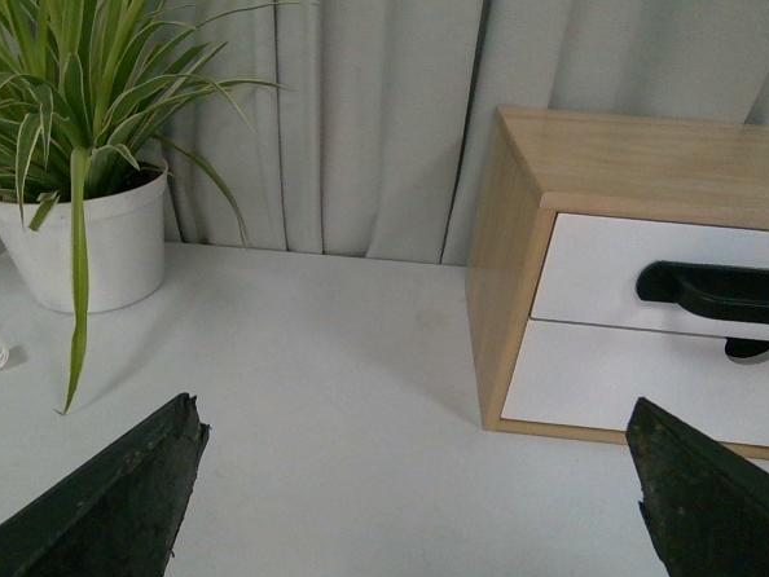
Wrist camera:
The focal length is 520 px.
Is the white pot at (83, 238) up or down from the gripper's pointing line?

down

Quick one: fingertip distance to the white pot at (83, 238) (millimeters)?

about 390 mm

